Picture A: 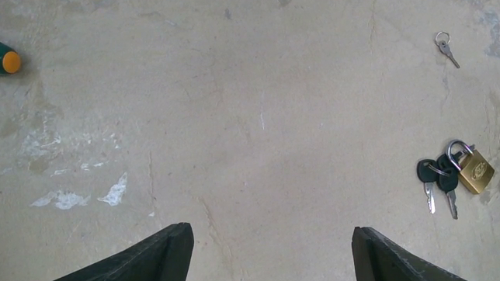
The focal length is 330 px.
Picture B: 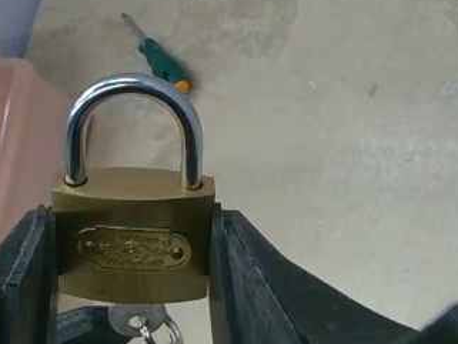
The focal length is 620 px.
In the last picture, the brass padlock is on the left.
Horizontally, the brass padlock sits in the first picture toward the right.
